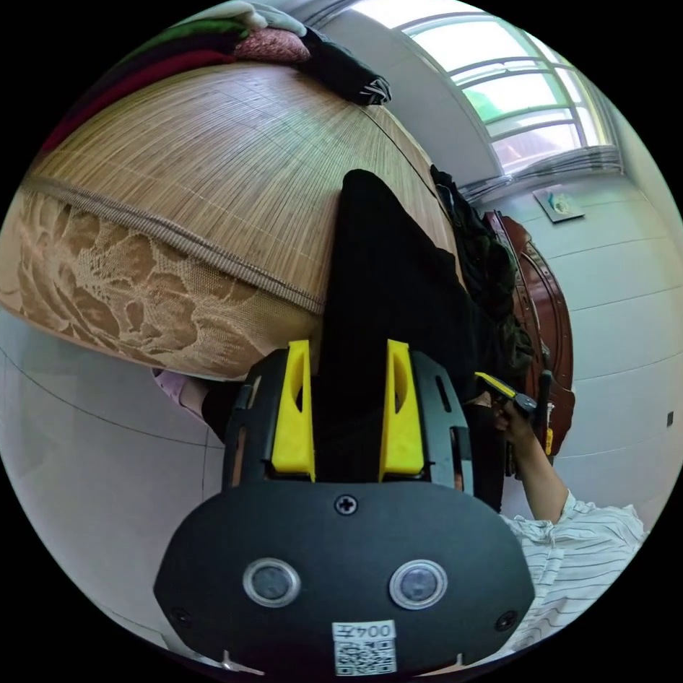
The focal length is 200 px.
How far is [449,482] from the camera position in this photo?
0.174 ft

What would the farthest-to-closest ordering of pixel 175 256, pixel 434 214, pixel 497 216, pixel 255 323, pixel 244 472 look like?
pixel 497 216, pixel 434 214, pixel 255 323, pixel 175 256, pixel 244 472

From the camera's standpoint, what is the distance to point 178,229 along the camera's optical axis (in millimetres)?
115

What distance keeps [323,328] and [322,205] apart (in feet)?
0.551

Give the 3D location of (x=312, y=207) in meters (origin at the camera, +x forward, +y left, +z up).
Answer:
(0.224, 0.037, 0.167)

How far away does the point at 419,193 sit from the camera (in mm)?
601

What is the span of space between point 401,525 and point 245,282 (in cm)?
18.6

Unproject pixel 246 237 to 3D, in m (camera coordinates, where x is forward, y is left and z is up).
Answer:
(0.161, 0.086, 0.094)

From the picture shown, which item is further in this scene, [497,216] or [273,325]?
[497,216]

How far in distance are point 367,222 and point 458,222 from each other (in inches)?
39.86

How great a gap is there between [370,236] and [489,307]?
870 mm

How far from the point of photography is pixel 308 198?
221 millimetres

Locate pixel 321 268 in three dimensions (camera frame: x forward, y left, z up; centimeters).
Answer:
(21.7, 2.2, 8.1)

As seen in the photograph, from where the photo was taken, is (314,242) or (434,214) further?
(434,214)

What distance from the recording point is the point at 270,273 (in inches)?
6.82

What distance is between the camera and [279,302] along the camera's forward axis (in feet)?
0.601

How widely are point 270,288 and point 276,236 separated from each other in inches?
2.28

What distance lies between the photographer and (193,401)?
50.4 cm

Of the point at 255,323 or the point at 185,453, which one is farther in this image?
the point at 185,453

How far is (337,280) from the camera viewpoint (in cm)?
20.6

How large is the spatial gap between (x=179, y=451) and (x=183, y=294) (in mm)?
669

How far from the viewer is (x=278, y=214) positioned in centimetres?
18.8

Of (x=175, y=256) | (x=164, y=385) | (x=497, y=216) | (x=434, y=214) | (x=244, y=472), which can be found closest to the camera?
(x=244, y=472)
